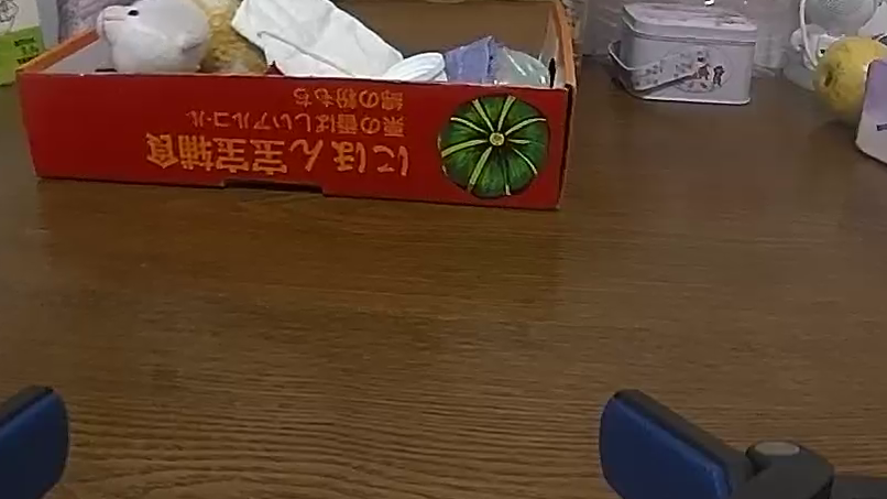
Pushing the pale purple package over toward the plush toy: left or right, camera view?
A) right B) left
B

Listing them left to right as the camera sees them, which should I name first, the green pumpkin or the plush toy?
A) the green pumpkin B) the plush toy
B

